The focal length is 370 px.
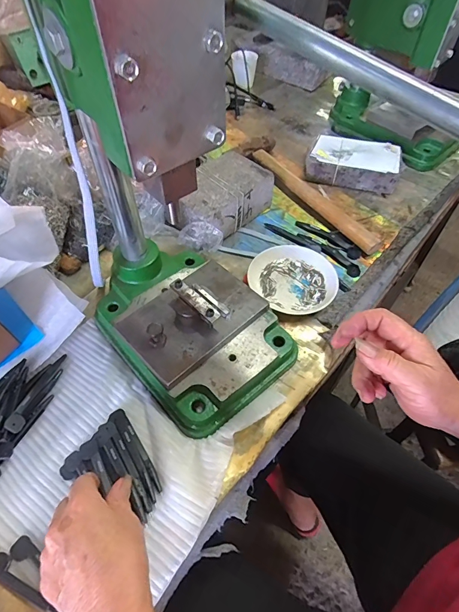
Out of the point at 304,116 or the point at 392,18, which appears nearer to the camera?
the point at 392,18

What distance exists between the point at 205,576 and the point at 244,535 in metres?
0.428

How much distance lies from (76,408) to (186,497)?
0.154 metres

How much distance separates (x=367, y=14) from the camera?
2.007 feet

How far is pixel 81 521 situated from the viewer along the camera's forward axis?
0.850 feet

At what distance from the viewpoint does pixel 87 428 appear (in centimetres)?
38.5

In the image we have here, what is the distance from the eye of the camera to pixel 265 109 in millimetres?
801

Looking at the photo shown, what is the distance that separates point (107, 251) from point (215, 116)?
0.349 metres

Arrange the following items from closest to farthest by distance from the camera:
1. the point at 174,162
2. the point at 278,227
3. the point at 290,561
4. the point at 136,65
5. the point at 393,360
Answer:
the point at 136,65 → the point at 174,162 → the point at 393,360 → the point at 278,227 → the point at 290,561

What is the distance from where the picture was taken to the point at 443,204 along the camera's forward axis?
1.962ft

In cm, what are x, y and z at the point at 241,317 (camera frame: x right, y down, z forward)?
(1.4, 1.3, 42.0)

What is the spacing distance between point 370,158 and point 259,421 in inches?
18.62

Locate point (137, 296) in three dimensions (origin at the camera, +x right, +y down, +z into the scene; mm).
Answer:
(-114, -12, 459)

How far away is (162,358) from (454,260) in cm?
117.2

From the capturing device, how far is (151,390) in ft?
1.345

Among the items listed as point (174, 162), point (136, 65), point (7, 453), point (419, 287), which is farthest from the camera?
point (419, 287)

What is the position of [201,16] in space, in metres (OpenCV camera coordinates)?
(-0.015, -0.158, 0.201)

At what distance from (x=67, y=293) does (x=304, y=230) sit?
1.152 feet

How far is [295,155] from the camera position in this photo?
2.269ft

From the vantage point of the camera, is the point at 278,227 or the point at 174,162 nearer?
the point at 174,162

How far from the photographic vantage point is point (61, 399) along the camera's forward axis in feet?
1.337

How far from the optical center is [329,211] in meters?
0.574

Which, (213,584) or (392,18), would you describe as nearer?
(213,584)
